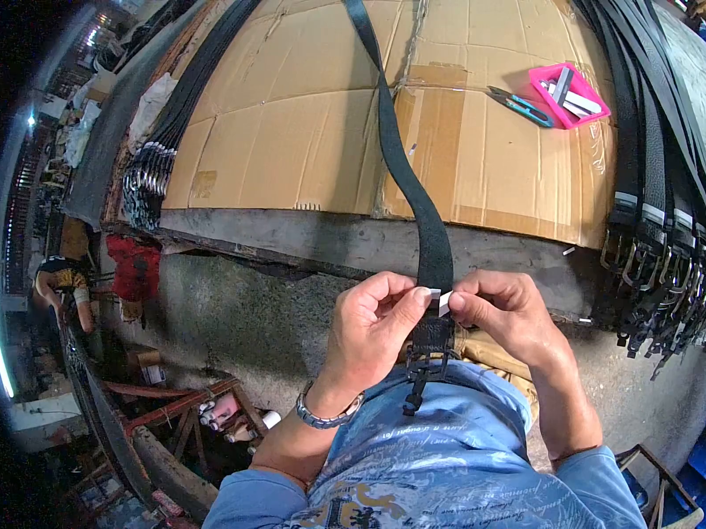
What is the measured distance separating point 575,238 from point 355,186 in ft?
0.955

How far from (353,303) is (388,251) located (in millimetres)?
132

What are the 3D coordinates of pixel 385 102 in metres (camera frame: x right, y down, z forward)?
(0.035, -0.219, 0.320)

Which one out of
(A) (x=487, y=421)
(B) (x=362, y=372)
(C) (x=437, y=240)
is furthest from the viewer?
(A) (x=487, y=421)

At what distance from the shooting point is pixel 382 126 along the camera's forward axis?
30.5cm

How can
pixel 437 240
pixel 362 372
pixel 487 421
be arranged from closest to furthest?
pixel 362 372
pixel 437 240
pixel 487 421

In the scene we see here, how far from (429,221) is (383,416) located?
263 millimetres

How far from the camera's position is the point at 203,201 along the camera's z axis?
45.7 centimetres

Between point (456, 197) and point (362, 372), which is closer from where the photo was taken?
point (362, 372)

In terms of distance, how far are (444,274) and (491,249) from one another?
112mm

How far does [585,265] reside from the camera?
9.77 inches

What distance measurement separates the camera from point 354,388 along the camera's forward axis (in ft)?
0.717

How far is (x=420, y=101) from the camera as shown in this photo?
319 mm

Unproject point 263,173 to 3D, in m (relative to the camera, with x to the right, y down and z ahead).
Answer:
(-0.148, -0.146, 0.408)

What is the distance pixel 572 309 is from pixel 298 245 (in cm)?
38.4

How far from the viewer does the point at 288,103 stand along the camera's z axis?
0.404 m

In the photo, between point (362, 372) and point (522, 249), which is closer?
point (362, 372)

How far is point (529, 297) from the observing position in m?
0.196

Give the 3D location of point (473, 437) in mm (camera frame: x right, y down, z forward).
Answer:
(133, 204, 248)

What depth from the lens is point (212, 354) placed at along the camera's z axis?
142.4cm

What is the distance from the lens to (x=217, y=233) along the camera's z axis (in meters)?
0.444

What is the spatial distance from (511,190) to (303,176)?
0.932 ft
